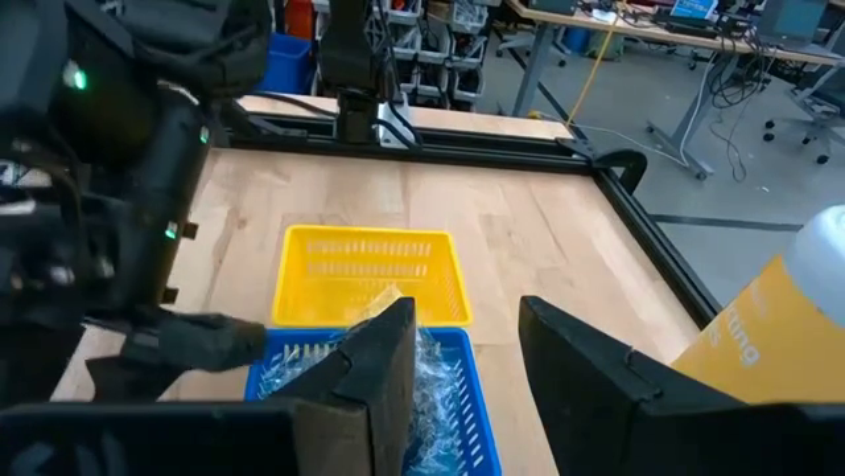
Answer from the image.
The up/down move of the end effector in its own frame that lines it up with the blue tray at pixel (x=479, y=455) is sixteen centimetres down.
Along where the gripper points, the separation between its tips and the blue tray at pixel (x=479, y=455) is ten centimetres.
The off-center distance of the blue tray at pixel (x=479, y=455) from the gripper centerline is two centimetres to the right.
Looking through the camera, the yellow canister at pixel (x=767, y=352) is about twenty-three centimetres away.
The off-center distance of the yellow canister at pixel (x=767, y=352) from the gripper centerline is eighteen centimetres to the right.
